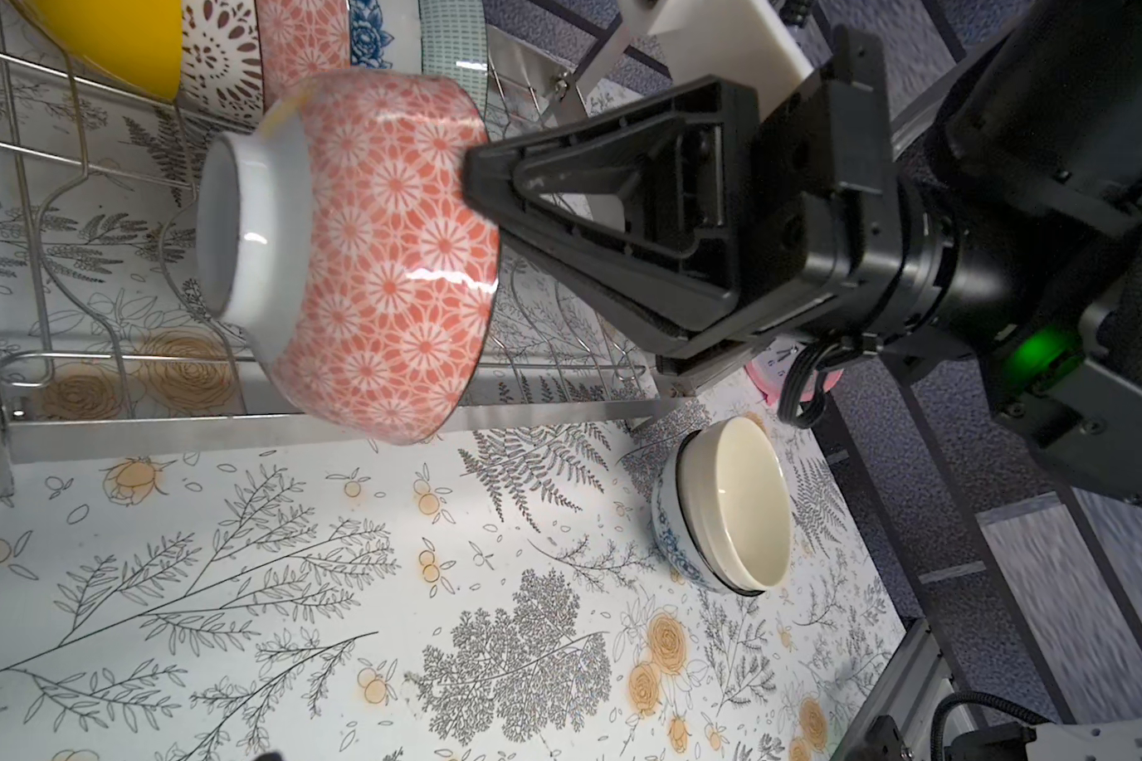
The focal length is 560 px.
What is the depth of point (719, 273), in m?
0.158
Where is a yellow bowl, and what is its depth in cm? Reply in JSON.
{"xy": [105, 6], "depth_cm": 20.6}
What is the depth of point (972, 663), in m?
0.683
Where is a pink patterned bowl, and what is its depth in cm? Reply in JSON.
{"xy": [348, 251], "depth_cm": 14.3}
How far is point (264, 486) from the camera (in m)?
0.264
